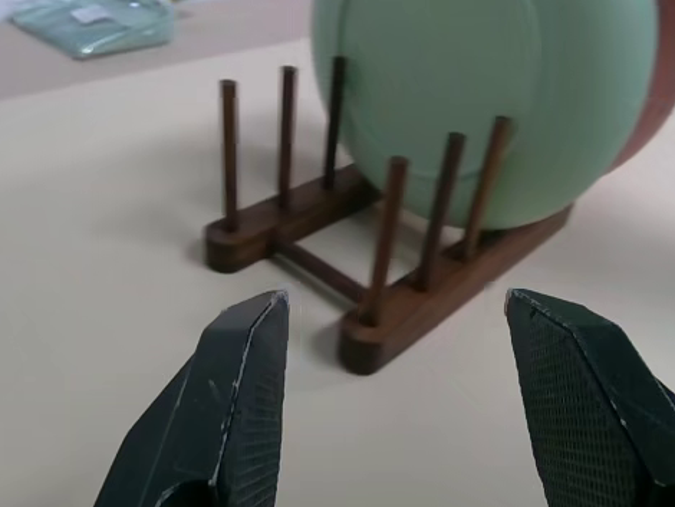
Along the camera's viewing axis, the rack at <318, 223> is 0.326 m out.
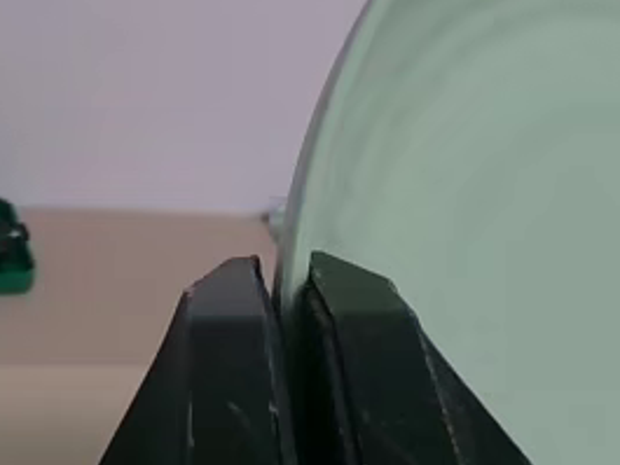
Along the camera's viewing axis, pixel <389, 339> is 0.078 m out.
